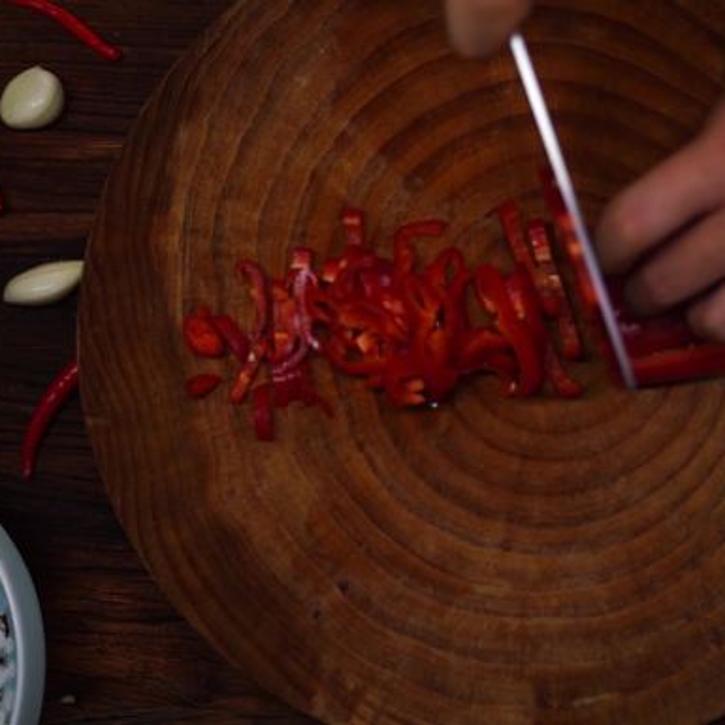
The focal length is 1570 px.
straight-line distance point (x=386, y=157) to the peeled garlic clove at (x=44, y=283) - 16.8cm
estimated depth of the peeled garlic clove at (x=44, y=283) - 67.2cm
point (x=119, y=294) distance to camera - 60.8cm
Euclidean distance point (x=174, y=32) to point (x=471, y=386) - 22.5cm
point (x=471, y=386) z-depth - 61.3cm
